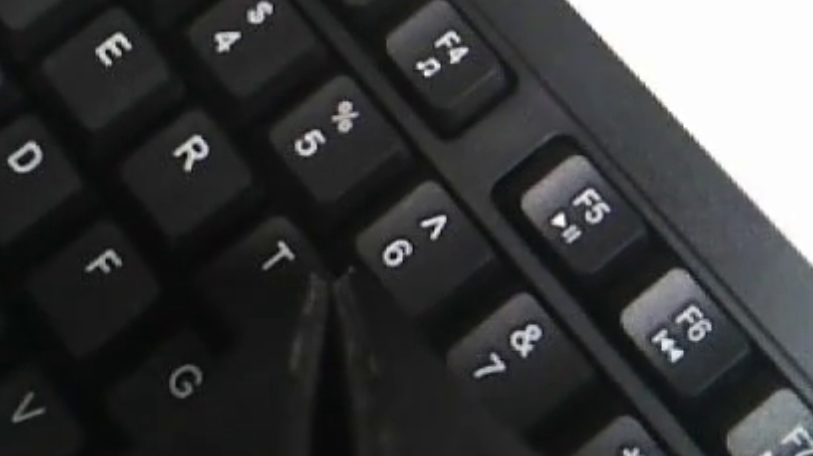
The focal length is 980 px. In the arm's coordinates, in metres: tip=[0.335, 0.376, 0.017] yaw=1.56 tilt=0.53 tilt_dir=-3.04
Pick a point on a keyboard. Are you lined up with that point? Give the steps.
Keyboard: at (40, 40)
Spot straight below the gripper: (331, 386)
Gap right in the picture ≈ -0.044 m
Gap up in the picture ≈ 0.048 m
Picture right, in the arm's axes = (cos(yaw), sin(yaw)) = (cos(1.56), sin(1.56)) = (0.011, 1.000)
Picture up, in the arm's axes = (-sin(yaw), cos(yaw)) = (-1.000, 0.011)
Move = gap right · picture right + gap up · picture up = -0.044 · (0.011, 1.000) + 0.048 · (-1.000, 0.011) = (-0.048, -0.043) m
New position = tip + move = (0.335, 0.376) + (-0.048, -0.043) = (0.287, 0.333) m
Length of the move = √((-0.048)² + (-0.043)²) = 0.064 m
Lined up (within 0.02 m)? 0.064 ≥ 0.02, so no
